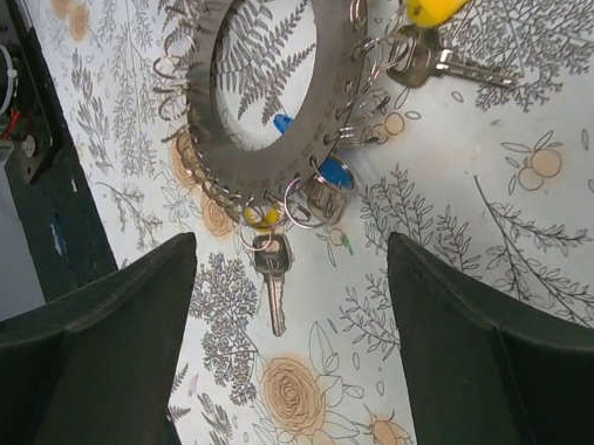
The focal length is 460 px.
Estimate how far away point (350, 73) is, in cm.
17.6
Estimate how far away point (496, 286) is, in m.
0.172
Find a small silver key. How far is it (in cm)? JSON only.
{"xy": [272, 261], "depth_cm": 23.9}
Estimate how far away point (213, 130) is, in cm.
25.5
